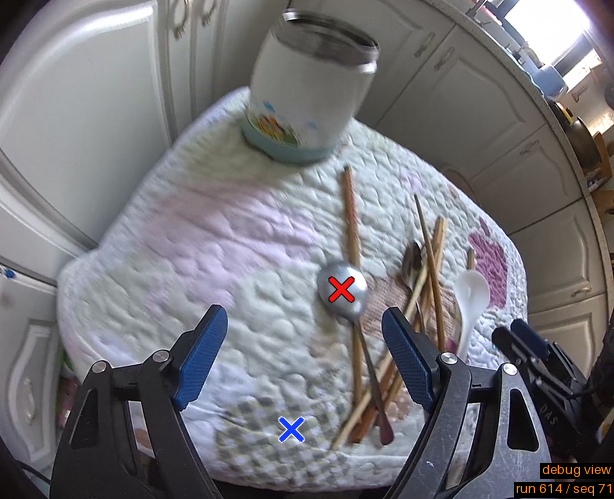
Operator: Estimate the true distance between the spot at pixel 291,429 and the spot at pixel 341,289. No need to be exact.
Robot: 12 cm
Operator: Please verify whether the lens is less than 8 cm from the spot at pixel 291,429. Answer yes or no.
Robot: no
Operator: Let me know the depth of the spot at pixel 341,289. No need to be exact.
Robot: 19 cm
